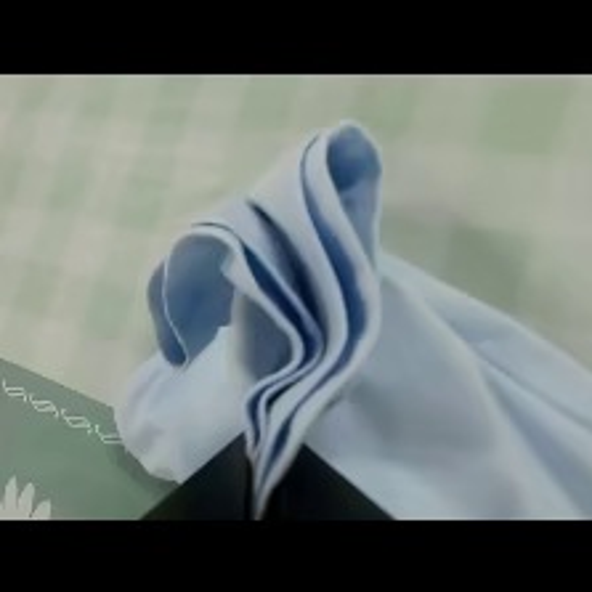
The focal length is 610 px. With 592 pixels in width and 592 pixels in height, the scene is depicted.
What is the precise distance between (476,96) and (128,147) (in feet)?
0.787

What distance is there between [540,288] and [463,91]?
0.113 metres

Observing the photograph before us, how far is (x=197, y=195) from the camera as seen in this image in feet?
1.302

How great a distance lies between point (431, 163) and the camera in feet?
1.067

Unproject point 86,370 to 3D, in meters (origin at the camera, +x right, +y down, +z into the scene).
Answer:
(-0.143, 0.050, 0.404)

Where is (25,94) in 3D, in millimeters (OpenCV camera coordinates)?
(-226, -169, 508)

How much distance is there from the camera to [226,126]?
0.400 m

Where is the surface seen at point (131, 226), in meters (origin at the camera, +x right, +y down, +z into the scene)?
(-0.114, -0.048, 0.418)

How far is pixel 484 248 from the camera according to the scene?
30.2cm

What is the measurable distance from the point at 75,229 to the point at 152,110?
0.336ft

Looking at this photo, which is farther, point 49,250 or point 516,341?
point 49,250

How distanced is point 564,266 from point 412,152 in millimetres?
99

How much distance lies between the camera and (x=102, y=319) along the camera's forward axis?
0.410m

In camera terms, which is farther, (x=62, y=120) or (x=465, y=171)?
(x=62, y=120)

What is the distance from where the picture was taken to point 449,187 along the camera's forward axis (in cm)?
31.7

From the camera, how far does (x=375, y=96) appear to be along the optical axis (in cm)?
35.3

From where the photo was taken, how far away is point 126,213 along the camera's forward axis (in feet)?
1.387

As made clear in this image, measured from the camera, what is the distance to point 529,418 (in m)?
0.265

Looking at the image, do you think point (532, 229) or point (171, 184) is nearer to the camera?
point (532, 229)

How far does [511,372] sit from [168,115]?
28.8cm

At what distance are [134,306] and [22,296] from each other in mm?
112
